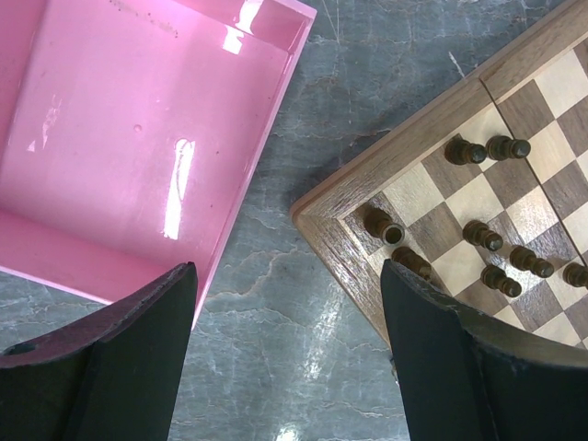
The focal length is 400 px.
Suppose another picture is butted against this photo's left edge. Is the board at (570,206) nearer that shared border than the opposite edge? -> no
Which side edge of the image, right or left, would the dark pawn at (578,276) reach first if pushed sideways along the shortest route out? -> right
